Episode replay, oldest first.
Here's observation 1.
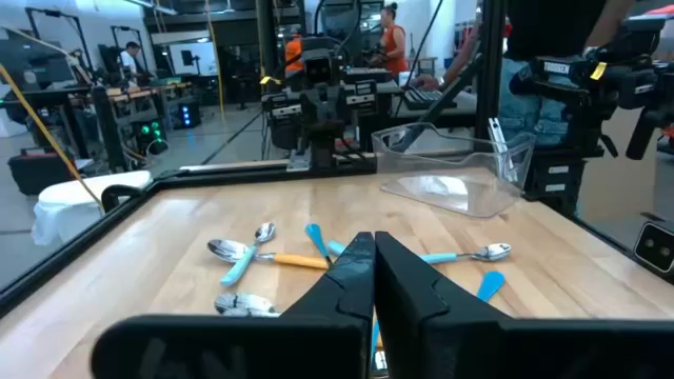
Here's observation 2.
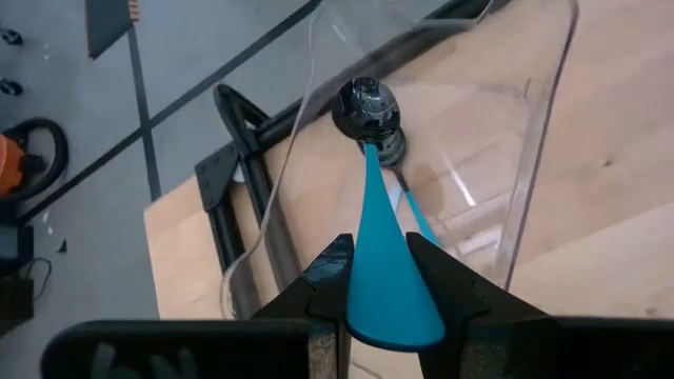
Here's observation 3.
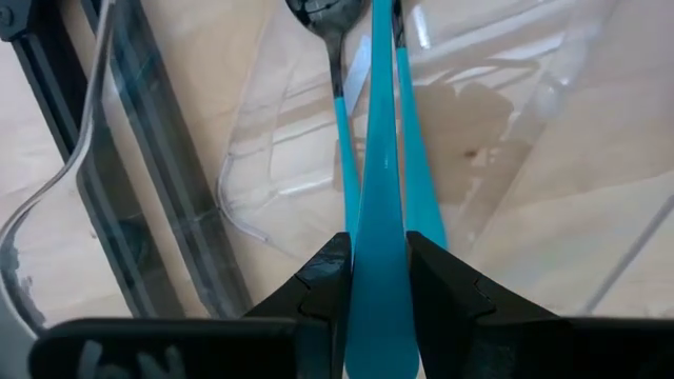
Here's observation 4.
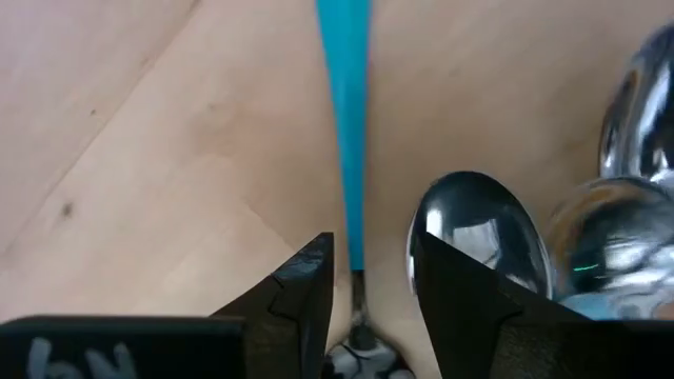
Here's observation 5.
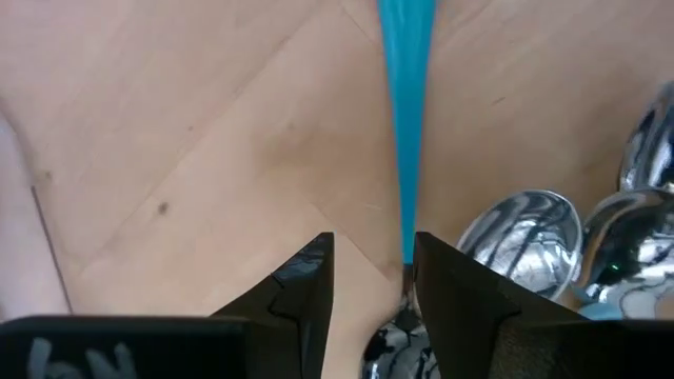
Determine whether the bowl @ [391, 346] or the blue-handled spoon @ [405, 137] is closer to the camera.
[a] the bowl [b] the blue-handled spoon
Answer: b
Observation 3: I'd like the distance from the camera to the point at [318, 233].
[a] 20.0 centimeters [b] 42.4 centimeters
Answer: a
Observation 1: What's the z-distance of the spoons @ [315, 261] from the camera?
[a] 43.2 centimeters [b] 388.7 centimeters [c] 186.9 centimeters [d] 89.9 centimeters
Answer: a
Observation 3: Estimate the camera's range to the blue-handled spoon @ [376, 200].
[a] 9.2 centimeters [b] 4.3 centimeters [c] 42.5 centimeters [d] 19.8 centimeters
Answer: a
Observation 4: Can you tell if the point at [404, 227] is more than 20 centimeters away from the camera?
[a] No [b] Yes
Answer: a
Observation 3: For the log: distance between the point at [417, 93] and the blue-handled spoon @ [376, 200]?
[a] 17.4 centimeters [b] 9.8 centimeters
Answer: b
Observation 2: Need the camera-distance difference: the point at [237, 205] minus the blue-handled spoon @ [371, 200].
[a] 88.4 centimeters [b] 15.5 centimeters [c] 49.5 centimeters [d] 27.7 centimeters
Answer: d
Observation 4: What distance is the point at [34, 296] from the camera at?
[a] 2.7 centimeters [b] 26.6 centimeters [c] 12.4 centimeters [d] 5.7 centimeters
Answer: c
